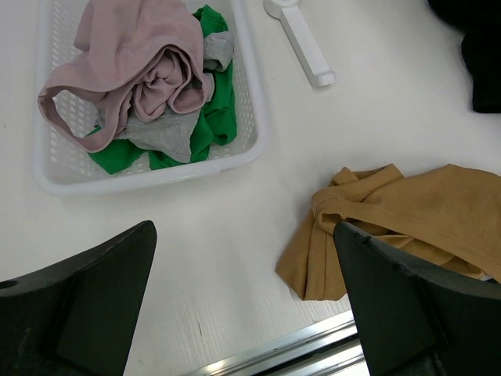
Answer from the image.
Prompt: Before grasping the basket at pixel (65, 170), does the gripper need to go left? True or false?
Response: true

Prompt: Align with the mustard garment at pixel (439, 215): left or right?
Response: Right, judging by the image.

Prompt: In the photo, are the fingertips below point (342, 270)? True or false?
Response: False.

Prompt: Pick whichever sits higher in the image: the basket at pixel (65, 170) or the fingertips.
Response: In the image, the basket at pixel (65, 170) appears higher than the fingertips.

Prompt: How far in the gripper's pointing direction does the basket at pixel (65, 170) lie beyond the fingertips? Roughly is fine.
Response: The basket at pixel (65, 170) is 17 cm ahead.

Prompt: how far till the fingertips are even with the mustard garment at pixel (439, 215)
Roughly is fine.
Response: Roughly 13 cm.

